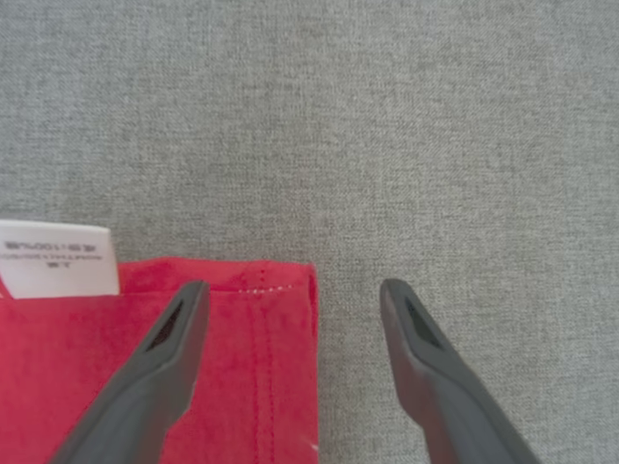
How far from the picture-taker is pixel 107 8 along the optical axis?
0.133 meters

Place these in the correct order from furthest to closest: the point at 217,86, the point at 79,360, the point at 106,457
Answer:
1. the point at 217,86
2. the point at 79,360
3. the point at 106,457

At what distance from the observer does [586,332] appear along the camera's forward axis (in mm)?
136

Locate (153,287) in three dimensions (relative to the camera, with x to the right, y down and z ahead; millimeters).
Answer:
(-42, 15, 116)

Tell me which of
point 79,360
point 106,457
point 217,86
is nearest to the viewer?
point 106,457

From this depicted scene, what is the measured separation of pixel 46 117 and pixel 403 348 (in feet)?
0.393

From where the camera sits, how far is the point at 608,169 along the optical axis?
5.66 inches

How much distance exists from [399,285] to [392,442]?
0.184 feet

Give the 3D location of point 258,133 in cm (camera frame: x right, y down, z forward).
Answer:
(-1.6, -3.0, 13.2)

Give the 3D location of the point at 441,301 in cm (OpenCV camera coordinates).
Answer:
(4.0, 2.1, 13.2)

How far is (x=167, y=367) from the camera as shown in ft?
0.253

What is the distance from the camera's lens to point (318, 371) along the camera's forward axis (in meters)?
0.127

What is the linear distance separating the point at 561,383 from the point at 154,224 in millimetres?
135

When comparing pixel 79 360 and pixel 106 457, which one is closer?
pixel 106 457

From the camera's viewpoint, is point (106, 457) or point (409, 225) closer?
point (106, 457)

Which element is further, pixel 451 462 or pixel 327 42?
pixel 327 42

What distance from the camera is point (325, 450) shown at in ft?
0.409

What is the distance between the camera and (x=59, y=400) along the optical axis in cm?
11.1

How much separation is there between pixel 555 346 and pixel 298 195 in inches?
3.68

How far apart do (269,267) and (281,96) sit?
0.053 metres

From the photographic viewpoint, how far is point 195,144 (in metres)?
0.130

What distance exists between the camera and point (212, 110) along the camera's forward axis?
132 mm

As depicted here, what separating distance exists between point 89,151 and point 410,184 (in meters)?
0.097
